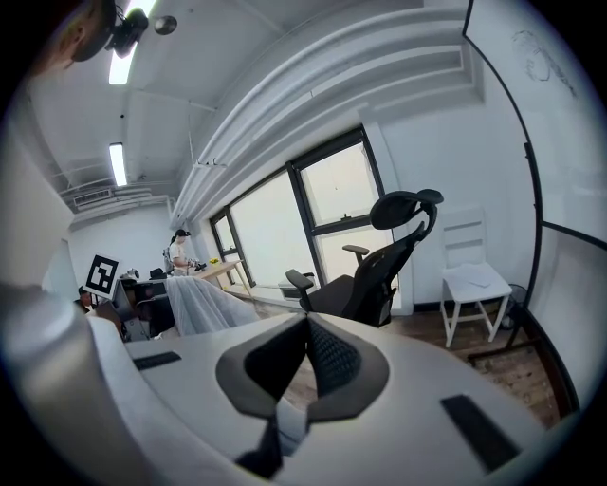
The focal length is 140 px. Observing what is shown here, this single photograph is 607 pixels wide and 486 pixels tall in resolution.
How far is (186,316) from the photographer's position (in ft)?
0.60

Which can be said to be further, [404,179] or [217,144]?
[217,144]

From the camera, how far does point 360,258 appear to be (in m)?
1.06

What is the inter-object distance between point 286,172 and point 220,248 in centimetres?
248.9

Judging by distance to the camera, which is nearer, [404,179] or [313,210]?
[404,179]

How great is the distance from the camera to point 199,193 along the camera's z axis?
1924mm

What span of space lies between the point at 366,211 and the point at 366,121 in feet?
2.60

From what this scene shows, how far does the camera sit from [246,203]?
2228mm

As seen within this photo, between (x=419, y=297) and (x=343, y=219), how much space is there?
102.9 cm

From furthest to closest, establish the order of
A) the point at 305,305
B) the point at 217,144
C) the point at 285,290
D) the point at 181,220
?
the point at 181,220, the point at 285,290, the point at 217,144, the point at 305,305

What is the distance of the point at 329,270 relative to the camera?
5.700 ft

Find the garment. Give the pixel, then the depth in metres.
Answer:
(194,305), 0.199 metres

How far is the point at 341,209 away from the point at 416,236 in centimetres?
109.1

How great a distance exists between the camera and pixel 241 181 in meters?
1.70

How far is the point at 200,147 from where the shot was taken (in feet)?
6.01

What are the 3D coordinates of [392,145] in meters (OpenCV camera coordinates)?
(0.616, -0.714, 0.821)

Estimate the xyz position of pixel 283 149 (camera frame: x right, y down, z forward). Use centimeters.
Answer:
(-23.5, -94.6, 126.1)

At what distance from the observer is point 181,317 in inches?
6.93

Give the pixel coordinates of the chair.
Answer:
(379, 276)
